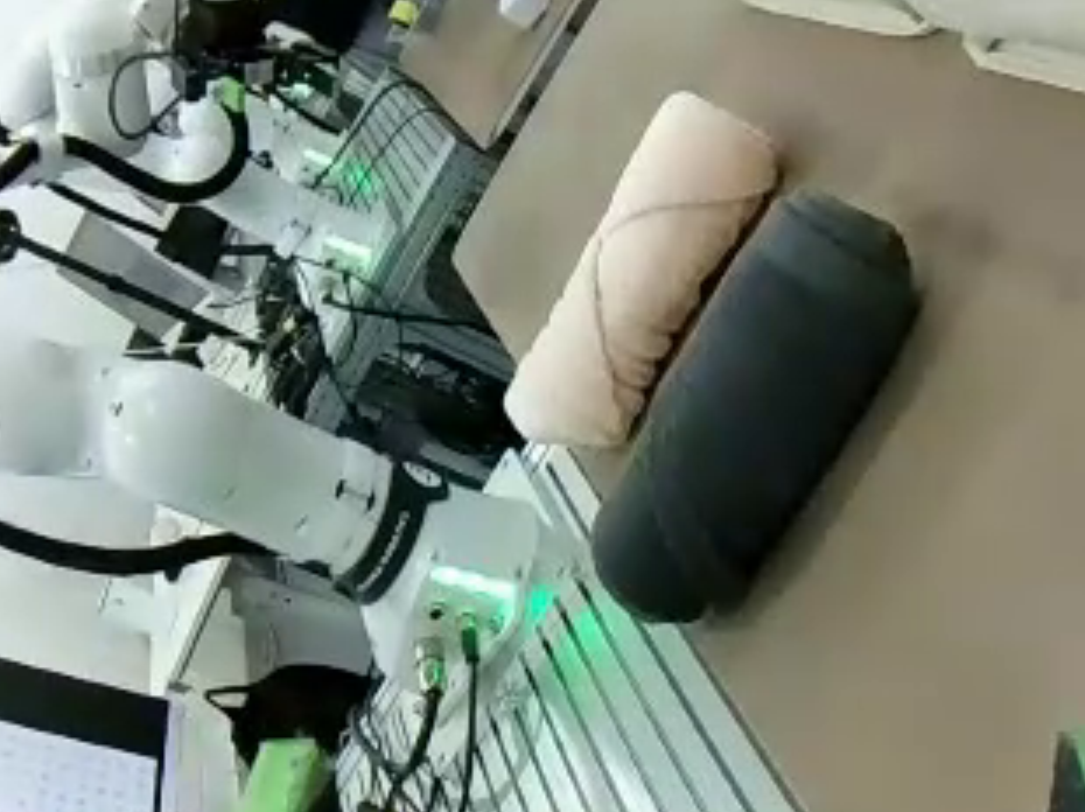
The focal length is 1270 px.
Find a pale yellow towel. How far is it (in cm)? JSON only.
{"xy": [694, 187], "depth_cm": 69.6}
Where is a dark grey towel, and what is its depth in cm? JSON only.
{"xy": [789, 355], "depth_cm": 54.2}
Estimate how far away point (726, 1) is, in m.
0.91
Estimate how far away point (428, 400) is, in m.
2.54
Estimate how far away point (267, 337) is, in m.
2.39
